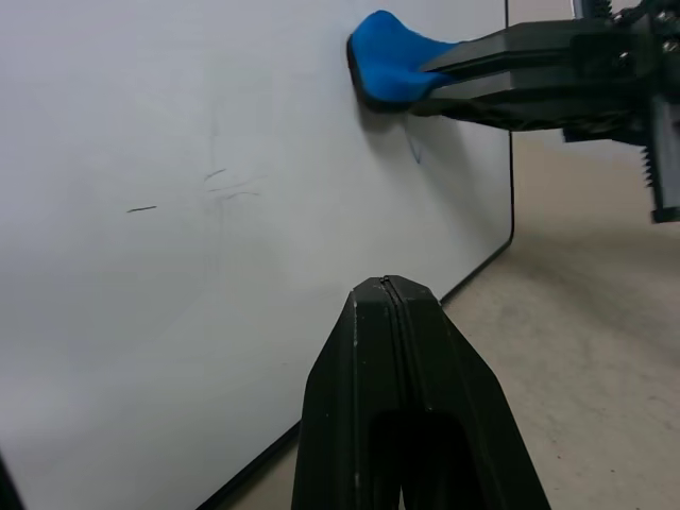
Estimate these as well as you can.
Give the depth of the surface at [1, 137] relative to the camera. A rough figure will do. The surface at [1, 137] sits about 0.08 m away.
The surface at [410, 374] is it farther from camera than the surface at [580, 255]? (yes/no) no
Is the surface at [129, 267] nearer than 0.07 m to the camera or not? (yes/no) no
